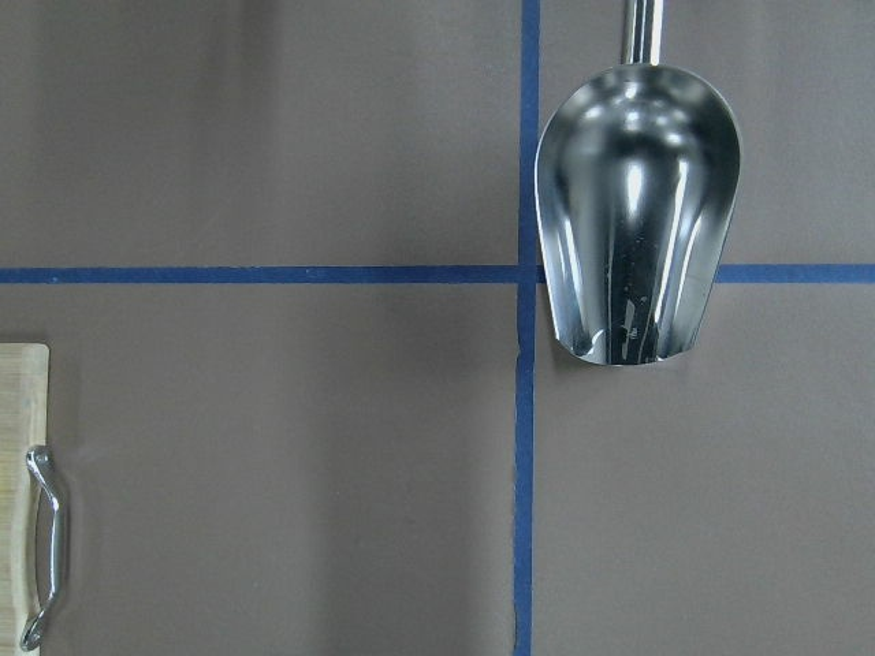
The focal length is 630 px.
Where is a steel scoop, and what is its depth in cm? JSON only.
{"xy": [637, 217], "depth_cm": 31.3}
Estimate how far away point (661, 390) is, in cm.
33.9
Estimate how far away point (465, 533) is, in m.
0.35
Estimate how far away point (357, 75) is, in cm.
36.9
